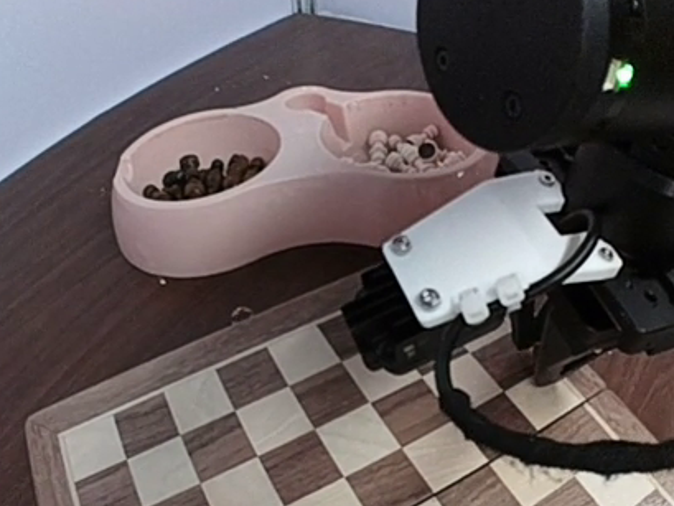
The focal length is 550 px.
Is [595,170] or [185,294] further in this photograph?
[185,294]

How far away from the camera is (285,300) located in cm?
35.6

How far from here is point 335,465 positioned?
0.792ft

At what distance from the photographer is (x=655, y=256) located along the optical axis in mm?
174

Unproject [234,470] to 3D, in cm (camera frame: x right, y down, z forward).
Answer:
(-4.9, 10.0, 24.2)

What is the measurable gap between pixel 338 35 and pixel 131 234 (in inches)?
18.39

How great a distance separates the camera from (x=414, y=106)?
0.456 m

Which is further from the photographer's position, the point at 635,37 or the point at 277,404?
the point at 277,404

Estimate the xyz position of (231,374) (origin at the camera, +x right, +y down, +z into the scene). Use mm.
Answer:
(-56, 63, 285)

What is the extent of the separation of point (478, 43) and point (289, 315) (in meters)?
0.221

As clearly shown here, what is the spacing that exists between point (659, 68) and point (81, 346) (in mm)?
350

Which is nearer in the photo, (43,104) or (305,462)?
(305,462)

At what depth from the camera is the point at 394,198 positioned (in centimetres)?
36.9

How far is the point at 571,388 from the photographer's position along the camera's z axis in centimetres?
26.0

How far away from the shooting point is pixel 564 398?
0.841ft

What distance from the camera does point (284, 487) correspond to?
0.769 ft

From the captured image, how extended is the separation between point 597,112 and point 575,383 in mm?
201

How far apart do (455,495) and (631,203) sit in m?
0.146

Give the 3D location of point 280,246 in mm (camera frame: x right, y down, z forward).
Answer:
(-39, -5, 390)

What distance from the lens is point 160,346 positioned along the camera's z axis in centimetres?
33.4

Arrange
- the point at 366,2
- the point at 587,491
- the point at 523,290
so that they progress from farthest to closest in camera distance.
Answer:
the point at 366,2 → the point at 587,491 → the point at 523,290

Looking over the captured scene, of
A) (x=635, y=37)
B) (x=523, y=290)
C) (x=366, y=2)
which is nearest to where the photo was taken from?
(x=635, y=37)

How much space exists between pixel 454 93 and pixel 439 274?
0.067m
